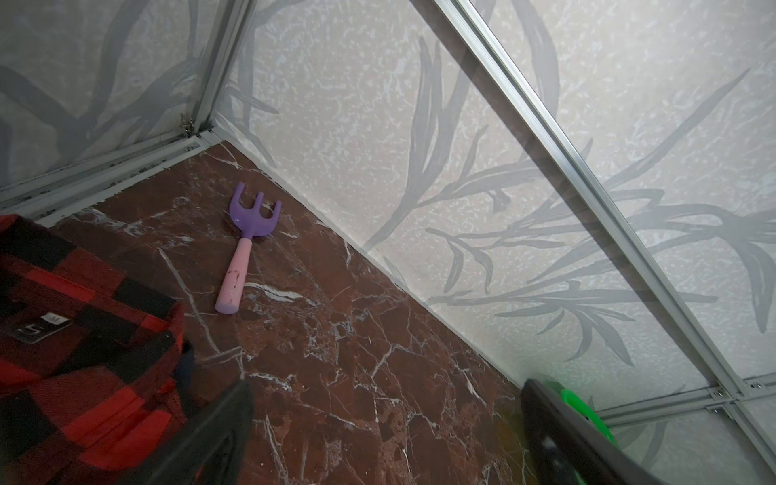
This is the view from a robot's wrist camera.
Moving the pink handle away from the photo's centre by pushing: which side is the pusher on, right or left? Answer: Right
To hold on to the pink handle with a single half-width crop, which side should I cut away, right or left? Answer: Right
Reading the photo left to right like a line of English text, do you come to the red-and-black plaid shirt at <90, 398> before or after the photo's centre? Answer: Before
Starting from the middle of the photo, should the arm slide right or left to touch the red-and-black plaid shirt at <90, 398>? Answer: Left
